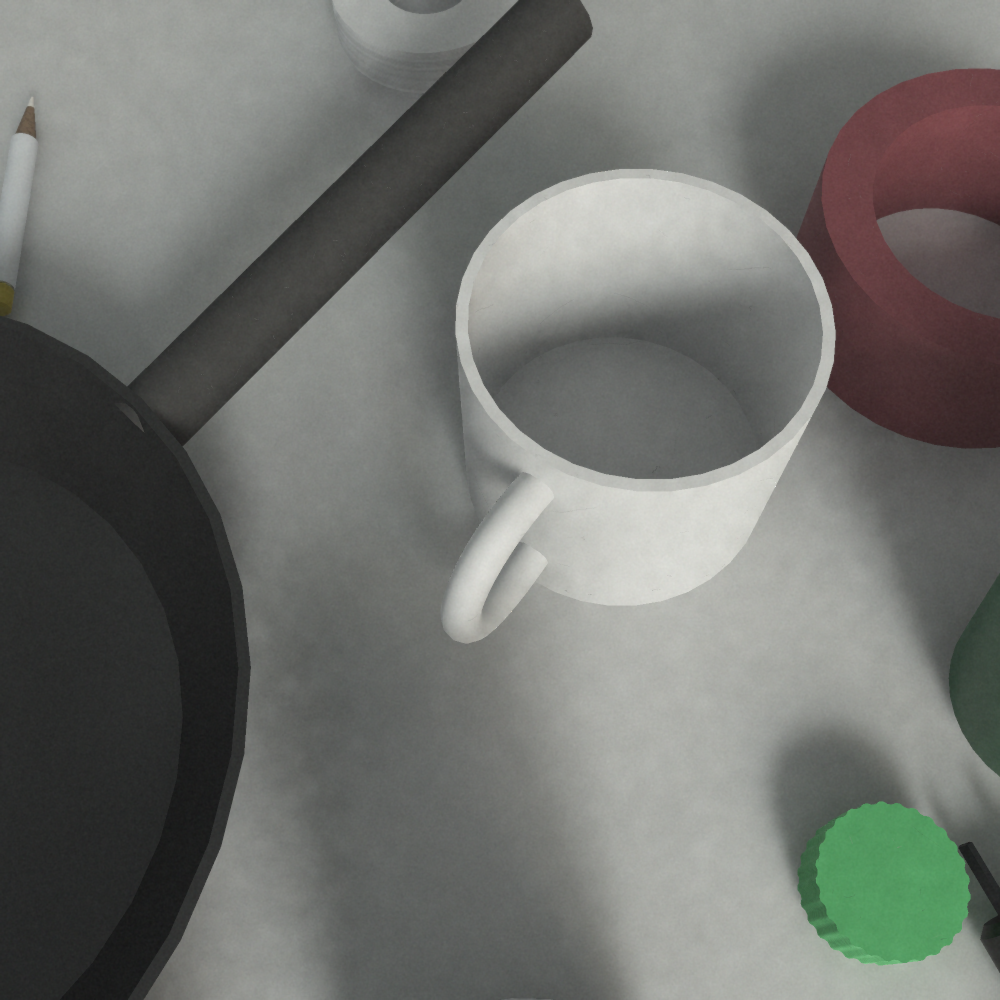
| point-to-point distance the pen @ (16,203)–the cap @ (884,885) | 33.3 cm |
| distant one of the cap @ (884,885), the pen @ (16,203) | The pen |
| the spot at pixel (992,927) depth value | 27.7 cm |
| the mug @ (628,384) depth estimate | 35.1 cm |
| sensor-to-spot at pixel (132,951) distance | 26.3 cm |
| the mug @ (628,384) to the spot at pixel (621,398) dist | 0.5 cm |
| the spot at pixel (729,319) distance from lens | 32.4 cm |
| the spot at pixel (857,230) range from camera | 32.0 cm |
